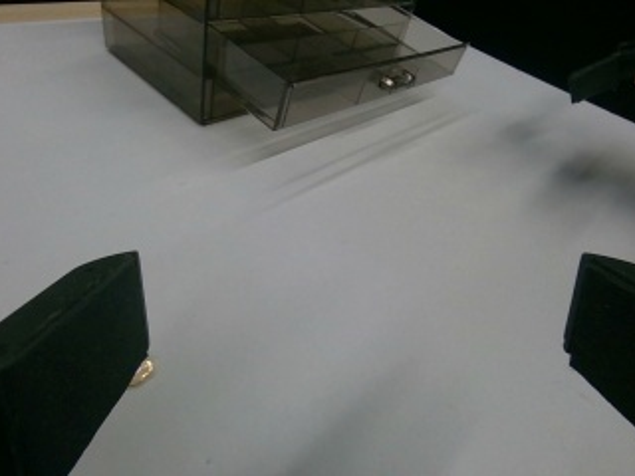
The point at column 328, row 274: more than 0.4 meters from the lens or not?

No

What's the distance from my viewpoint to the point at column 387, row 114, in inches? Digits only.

15.1

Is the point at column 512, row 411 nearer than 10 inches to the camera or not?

Yes

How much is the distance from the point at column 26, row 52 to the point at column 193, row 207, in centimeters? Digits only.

20.7

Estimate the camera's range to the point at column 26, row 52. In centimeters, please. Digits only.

32.2

